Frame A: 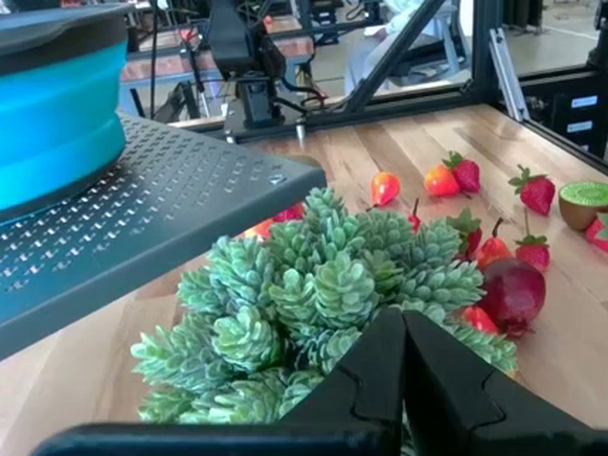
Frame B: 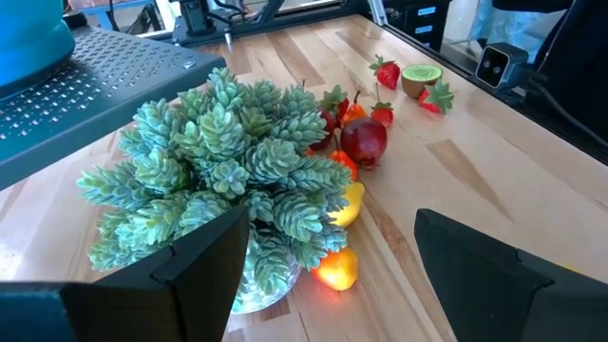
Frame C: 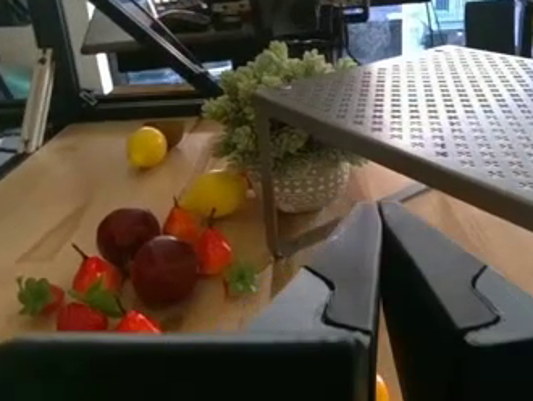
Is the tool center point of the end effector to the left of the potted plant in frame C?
Nope
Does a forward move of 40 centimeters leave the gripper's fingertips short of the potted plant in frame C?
Nope
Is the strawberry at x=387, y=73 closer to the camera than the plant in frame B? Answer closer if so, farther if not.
Farther
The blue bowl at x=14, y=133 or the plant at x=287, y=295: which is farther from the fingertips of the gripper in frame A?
The blue bowl
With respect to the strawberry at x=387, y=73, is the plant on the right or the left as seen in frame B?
Left
